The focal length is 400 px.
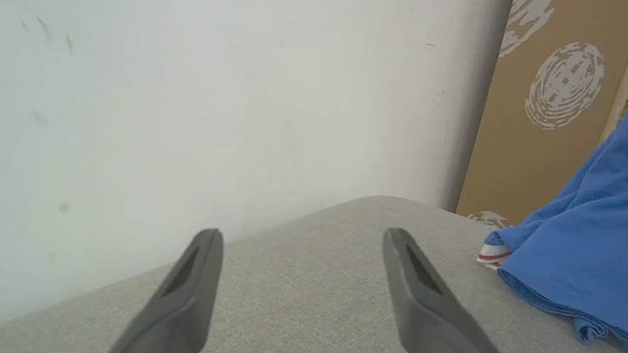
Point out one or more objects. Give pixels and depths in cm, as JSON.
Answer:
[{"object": "white wall", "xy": [125, 65], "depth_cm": 39.8}, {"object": "brown cardboard panel", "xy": [568, 65], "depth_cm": 84.5}]

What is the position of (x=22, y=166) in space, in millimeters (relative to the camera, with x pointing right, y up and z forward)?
(-266, 9, 359)

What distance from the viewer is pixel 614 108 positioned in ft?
2.648

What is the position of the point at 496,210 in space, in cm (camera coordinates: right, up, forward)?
(47.3, -8.8, 103.5)

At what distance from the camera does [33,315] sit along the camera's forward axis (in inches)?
12.02

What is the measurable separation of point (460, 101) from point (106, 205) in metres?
0.819

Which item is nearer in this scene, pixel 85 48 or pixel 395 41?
pixel 85 48

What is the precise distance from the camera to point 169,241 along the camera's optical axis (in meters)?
0.503

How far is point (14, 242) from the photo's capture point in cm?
37.3

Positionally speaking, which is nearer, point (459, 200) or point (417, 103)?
point (417, 103)

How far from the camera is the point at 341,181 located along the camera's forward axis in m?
0.731

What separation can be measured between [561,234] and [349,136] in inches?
15.74

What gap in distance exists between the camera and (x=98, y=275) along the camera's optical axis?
0.445 metres

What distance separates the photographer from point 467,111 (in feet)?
3.329

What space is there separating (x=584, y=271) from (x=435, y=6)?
59.5 cm

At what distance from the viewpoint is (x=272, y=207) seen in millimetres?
620

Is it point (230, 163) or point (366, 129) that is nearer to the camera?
point (230, 163)

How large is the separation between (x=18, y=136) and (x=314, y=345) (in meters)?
0.313
